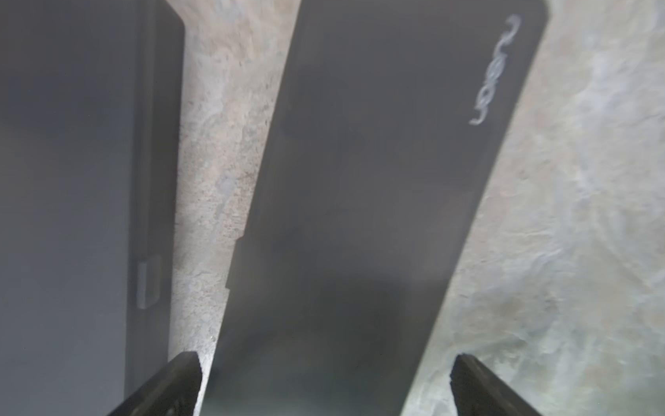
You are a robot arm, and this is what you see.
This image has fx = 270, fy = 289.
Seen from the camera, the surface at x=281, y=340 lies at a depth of 116 mm.
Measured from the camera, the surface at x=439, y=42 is 100 mm away.
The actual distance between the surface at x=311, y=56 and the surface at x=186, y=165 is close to 67 mm.
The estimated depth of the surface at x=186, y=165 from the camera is 113 mm.
